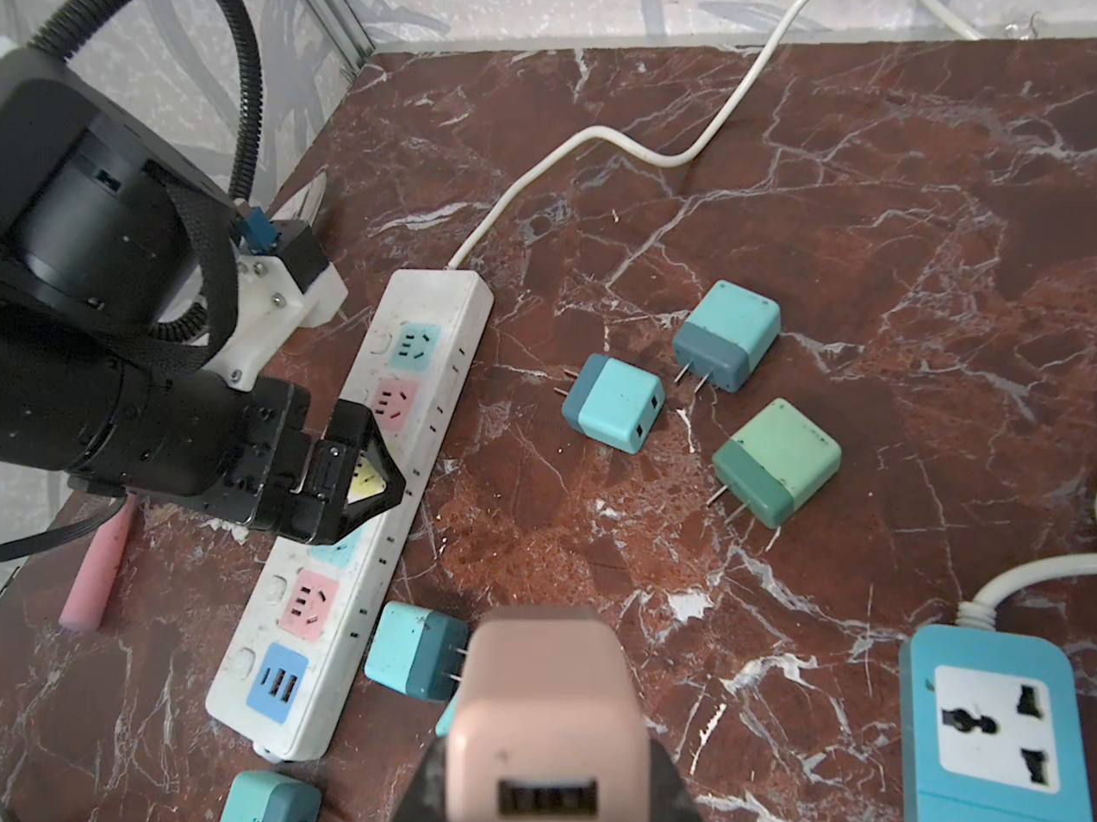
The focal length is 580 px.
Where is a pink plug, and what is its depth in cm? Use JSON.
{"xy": [91, 588], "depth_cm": 45.0}
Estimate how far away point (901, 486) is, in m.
0.278
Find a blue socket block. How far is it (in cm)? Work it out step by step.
Pixel: (614, 401)
Opposite edges: (574, 382), (654, 422)
Size in pixels = √((654 - 574)² + (422 - 382)²) = 89 px
True size ≈ 5.1 cm
Distance from the camera = focal length · true size / size in pixels = 580 · 5.1 / 89 = 33.2 cm
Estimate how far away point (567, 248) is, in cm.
42.4
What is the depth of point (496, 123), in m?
0.518
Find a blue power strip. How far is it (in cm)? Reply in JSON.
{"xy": [1000, 818], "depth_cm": 19.8}
